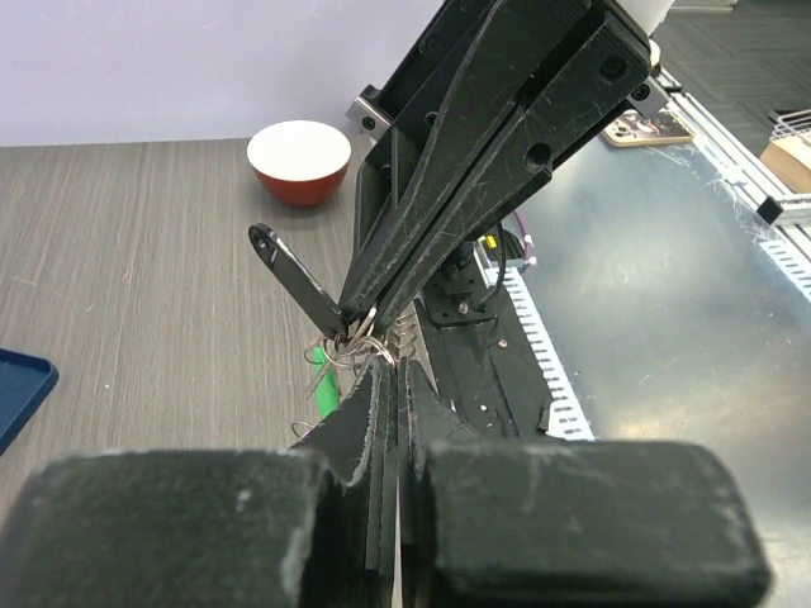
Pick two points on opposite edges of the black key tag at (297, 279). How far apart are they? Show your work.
Actual size ~ 4.5 cm
Endpoints: (252, 226), (343, 335)
Size in pixels = sqrt((343 - 252)**2 + (335 - 226)**2) = 142 px
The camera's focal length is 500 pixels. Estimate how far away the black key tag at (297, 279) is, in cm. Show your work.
Depth = focal length * actual size / size in pixels = 500 * 4.5 / 142 = 15.8 cm
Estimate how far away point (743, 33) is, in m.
3.267
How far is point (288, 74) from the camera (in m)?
0.672
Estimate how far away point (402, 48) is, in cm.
68.6
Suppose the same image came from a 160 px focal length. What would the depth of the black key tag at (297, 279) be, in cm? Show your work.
Depth = focal length * actual size / size in pixels = 160 * 4.5 / 142 = 5.1 cm
